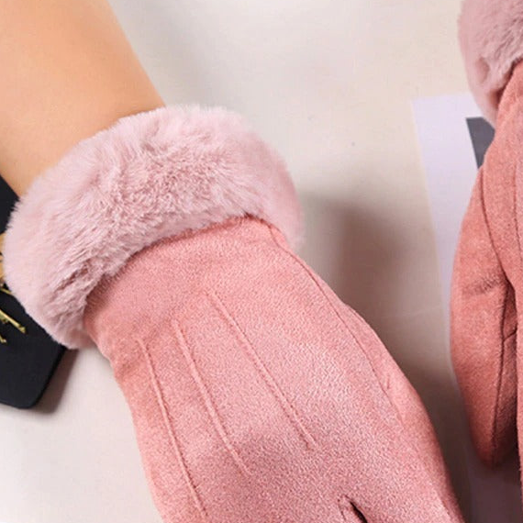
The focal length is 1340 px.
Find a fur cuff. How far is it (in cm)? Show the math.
Position in the image: (136, 205)
Endpoints: (6, 271), (260, 141)
Size in the image = √((260 − 6)² + (271 − 141)²) = 285 px
Physical size ≈ 9.5 cm
Distance from the camera = focal length × physical size / size in the image = 1340 × 9.5 / 285 = 44.7 cm
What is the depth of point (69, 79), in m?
0.470
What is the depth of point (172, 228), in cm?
44.9
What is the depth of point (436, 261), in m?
0.526
